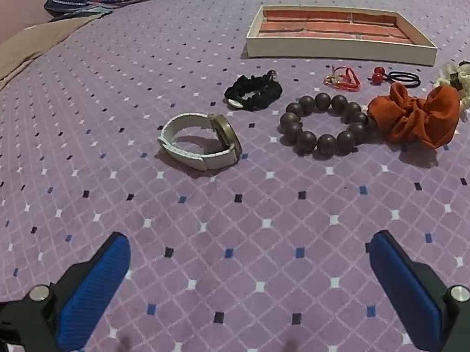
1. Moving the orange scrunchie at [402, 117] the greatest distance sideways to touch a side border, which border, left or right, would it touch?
left
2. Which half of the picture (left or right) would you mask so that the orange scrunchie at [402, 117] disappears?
right
